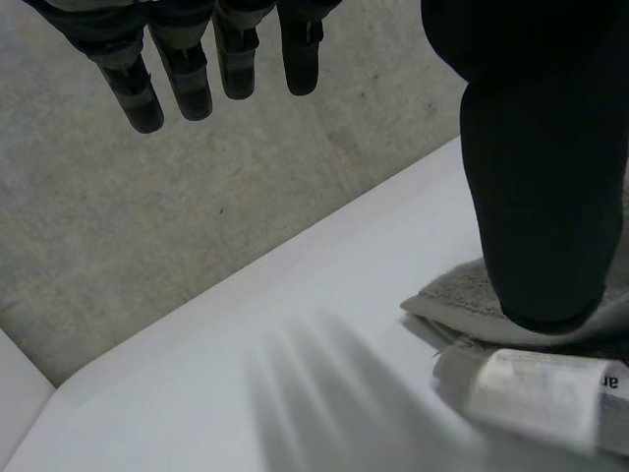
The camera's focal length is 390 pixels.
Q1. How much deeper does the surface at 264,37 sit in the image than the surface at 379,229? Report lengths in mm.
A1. 81 mm.

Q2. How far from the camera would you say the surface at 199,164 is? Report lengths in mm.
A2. 609 mm.

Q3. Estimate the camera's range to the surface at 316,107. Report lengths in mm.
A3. 649 mm.

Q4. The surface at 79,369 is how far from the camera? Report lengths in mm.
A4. 602 mm.

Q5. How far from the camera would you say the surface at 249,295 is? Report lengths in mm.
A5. 529 mm.

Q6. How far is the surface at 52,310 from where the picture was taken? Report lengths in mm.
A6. 582 mm.

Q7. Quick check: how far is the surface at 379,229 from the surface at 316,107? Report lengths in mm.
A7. 257 mm.

